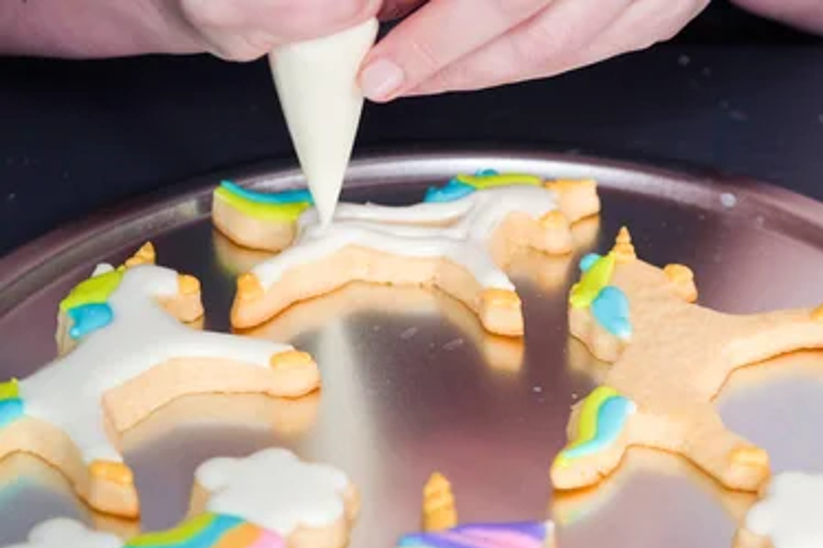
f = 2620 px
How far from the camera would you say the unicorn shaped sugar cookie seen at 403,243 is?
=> Close to 71.1 cm.
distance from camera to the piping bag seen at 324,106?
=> It's roughly 67.7 cm from the lens.
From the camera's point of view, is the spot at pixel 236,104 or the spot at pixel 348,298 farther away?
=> The more distant is the spot at pixel 236,104.
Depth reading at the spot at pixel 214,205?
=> 73.6 cm, roughly.
